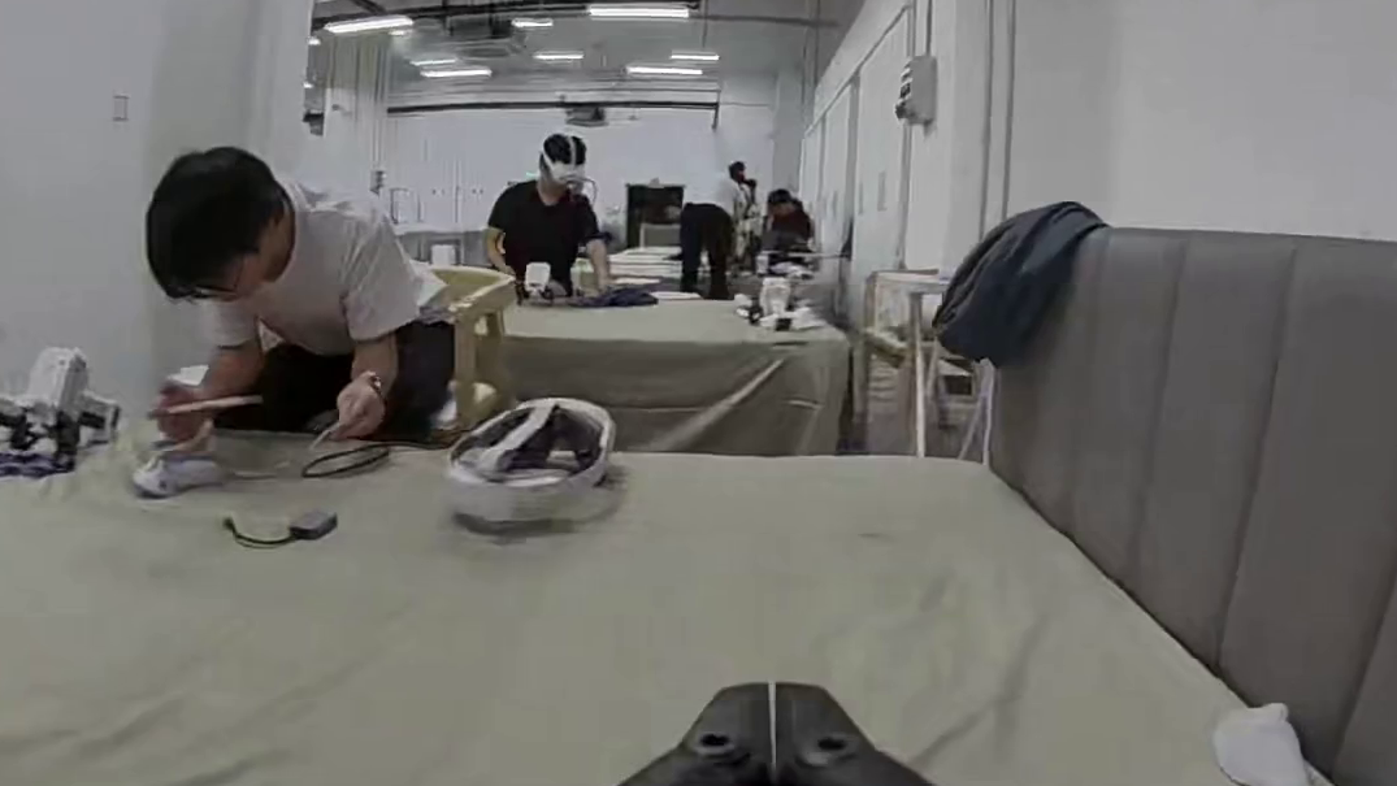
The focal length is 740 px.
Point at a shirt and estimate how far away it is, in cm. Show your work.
Location: (546, 233)
Opposite edges: (504, 250), (593, 210)
Span in the image = √((593 − 504)² + (250 − 210)²) = 98 px
Physical span ≈ 44.2 cm
Depth = focal length × physical span / span in the image = 740 × 44.2 / 98 = 333.8 cm
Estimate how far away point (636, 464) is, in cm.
107.7
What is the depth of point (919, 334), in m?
2.56
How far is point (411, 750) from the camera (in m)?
0.42
